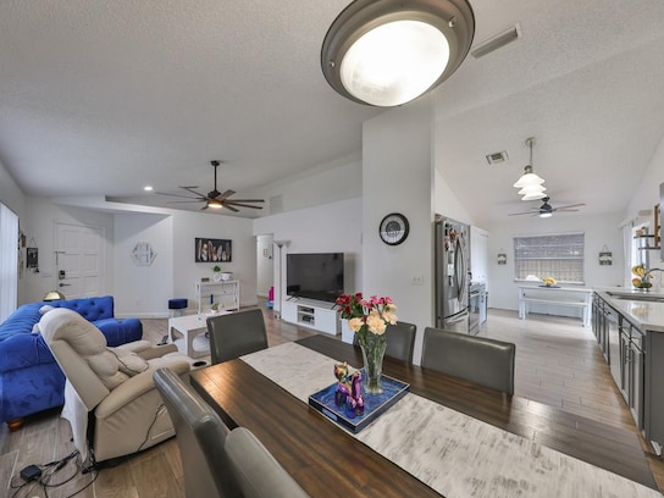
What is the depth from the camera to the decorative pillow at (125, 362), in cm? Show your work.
Edge pixels: (108, 348), (142, 372)
Real span across the line of sight ≈ 31.3 cm
Span in the image = √((142 - 108)² + (372 - 348)²) = 42 px
Focal length ≈ 280 px
Distance from the camera = focal length · real span / span in the image = 280 · 31.3 / 42 = 208.7 cm
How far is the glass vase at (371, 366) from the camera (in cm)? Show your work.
Edge pixels: (369, 331), (379, 393)
Real span across the line of sight ≈ 29.4 cm
Span in the image = √((379 - 369)² + (393 - 331)²) = 63 px
Distance from the camera = focal length · real span / span in the image = 280 · 29.4 / 63 = 130.7 cm
